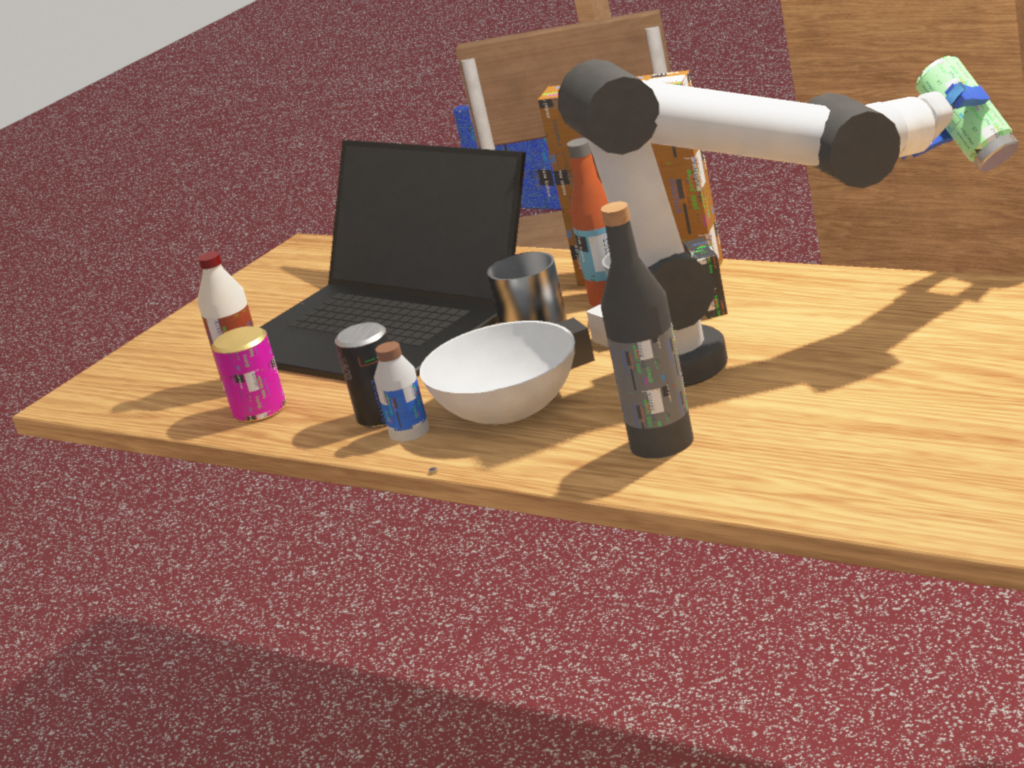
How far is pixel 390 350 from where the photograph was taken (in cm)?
247.0

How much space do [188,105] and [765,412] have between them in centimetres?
529.5

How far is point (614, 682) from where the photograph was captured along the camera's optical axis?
3.428 metres

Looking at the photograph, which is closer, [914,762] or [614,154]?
[614,154]

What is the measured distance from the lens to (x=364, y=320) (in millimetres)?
2859

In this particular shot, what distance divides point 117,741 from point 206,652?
0.281 m

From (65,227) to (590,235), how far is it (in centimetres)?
395.5

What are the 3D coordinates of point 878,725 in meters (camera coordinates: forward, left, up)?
(3.166, -0.578, -0.539)

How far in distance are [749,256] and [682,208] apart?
2.264m

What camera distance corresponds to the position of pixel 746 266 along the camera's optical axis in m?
2.777

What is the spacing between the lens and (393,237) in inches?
115.57

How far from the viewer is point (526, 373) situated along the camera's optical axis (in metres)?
2.576

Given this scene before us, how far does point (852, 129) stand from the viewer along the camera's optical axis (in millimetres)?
2334

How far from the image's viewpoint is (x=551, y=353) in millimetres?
2559

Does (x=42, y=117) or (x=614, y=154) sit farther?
(x=42, y=117)

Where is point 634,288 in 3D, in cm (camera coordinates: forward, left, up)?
(224.7, -13.7, 10.7)

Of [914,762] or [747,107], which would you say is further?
[914,762]
